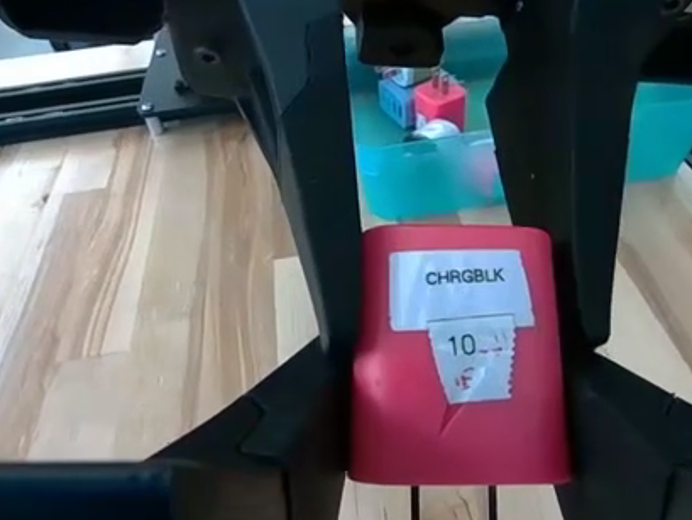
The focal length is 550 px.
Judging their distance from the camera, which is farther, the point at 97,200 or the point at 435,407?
the point at 97,200

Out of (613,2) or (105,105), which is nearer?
(613,2)

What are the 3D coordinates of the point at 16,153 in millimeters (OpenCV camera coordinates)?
(-291, -94, 506)

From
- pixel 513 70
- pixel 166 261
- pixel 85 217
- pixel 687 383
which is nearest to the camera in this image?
pixel 513 70

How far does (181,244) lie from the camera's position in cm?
39.6

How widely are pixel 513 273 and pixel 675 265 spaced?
0.307 metres

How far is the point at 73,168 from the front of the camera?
479 mm

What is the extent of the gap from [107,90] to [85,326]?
28.8 cm

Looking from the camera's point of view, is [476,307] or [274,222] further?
[274,222]

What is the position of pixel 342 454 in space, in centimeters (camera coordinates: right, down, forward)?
(0.0, 3.3, 9.3)

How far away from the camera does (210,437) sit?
66 millimetres

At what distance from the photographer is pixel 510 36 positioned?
0.412 ft

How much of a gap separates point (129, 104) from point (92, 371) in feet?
0.932

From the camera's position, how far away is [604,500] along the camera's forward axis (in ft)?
0.236

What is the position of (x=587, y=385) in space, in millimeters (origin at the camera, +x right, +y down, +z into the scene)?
(35, 18, 77)

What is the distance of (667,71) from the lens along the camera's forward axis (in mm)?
143

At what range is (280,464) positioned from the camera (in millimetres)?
61

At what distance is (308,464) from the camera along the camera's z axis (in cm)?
7.2

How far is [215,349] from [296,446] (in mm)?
272

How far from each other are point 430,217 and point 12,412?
27.9cm

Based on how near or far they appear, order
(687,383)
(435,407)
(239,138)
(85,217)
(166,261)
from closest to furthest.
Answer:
1. (435,407)
2. (687,383)
3. (166,261)
4. (85,217)
5. (239,138)

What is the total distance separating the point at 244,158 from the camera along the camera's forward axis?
1.526 feet

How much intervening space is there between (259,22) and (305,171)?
2.6cm
